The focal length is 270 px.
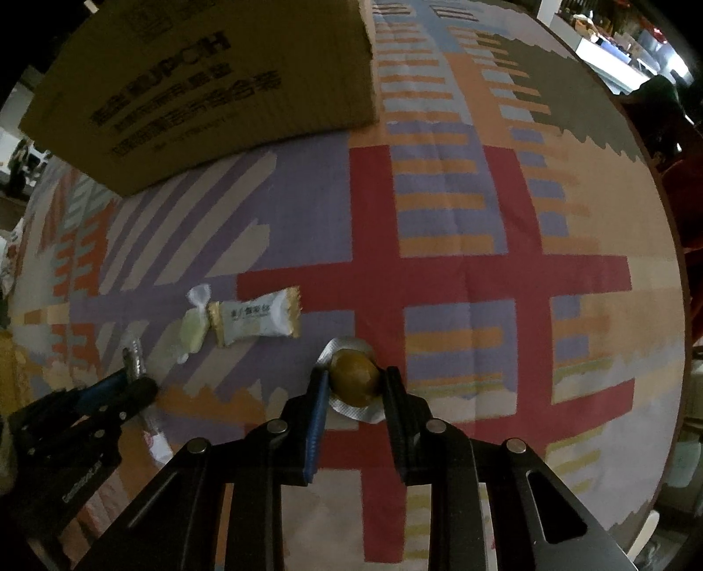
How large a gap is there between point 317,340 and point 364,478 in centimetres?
8.1

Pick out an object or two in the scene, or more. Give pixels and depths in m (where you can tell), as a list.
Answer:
- candy (353, 378): 0.114 m
- bright patchwork tablecloth (439, 229): 0.136 m
- printed cardboard box (197, 79)
- round table (659, 185)

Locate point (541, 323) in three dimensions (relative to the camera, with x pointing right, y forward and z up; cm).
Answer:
(10.2, 12.3, -1.2)

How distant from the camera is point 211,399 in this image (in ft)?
0.46

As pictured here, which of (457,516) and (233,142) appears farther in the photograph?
(233,142)

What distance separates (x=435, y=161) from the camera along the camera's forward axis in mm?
141

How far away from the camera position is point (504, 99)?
141 mm

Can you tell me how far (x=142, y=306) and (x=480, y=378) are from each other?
0.743 feet

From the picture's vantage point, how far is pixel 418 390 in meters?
0.13

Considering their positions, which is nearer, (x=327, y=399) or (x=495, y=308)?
(x=327, y=399)

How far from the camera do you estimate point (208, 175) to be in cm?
16.0

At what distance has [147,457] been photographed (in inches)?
5.58

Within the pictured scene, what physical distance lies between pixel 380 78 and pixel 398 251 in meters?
0.15

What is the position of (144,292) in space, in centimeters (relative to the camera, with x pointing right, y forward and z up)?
(-15.6, 15.6, 0.7)

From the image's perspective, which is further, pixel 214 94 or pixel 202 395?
pixel 202 395

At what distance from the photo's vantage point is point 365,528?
120 mm

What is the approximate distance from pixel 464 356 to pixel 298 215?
0.12 meters

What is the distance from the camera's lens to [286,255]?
144 mm
